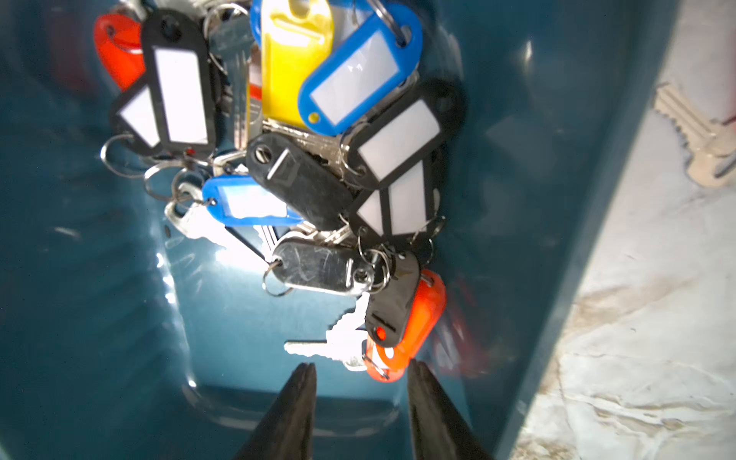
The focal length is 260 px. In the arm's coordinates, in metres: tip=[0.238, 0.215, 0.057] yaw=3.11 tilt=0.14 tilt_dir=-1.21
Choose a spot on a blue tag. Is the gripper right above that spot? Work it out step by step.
Blue tag: pixel (369, 66)
Going straight down, the gripper lands at: (368, 313)
Offset right in the image ≈ 0.000 m
Offset up in the image ≈ 0.099 m
Image right, in the arm's axes = (cos(yaw), sin(yaw)) = (cos(3.11), sin(3.11)) = (-1.000, 0.032)
Image up, in the arm's axes = (-sin(yaw), cos(yaw)) = (-0.032, -1.000)
Move = offset right × image right + offset up × image up = 0.000 × (-1.000, 0.032) + 0.099 × (-0.032, -1.000) = (-0.003, -0.099) m
New position = tip + move = (0.238, 0.215) + (-0.003, -0.099) = (0.235, 0.116) m
Distance to move = √((-0.003)² + (-0.099)²) = 0.099 m
Lined up (within 0.02 m)? 0.099 ≥ 0.02, so no
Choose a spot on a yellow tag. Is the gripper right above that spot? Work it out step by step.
Yellow tag: pixel (297, 31)
Going straight down, the gripper lands at: (368, 313)
Offset right in the image ≈ -0.022 m
Offset up in the image ≈ 0.107 m
Image right, in the arm's axes = (cos(yaw), sin(yaw)) = (cos(3.11), sin(3.11)) = (-1.000, 0.032)
Image up, in the arm's axes = (-sin(yaw), cos(yaw)) = (-0.032, -1.000)
Move = offset right × image right + offset up × image up = -0.022 × (-1.000, 0.032) + 0.107 × (-0.032, -1.000) = (0.019, -0.108) m
New position = tip + move = (0.238, 0.215) + (0.019, -0.108) = (0.257, 0.107) m
Distance to move = √(0.019² + (-0.108)²) = 0.110 m
Lined up (within 0.02 m)? 0.110 ≥ 0.02, so no
